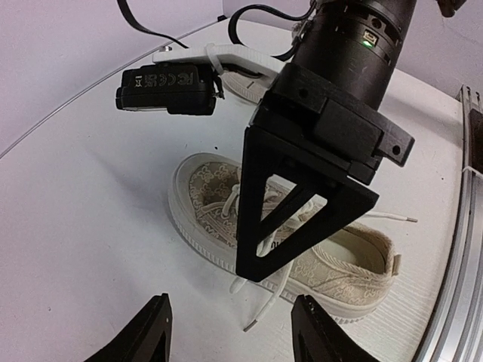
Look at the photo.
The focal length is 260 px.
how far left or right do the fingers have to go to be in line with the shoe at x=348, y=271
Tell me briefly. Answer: It comes to 3.2 inches to the right.
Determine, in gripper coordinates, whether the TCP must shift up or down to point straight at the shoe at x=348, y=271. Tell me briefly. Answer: Move the gripper down.
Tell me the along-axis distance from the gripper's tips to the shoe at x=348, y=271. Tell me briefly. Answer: 2.2 inches from the fingertips.
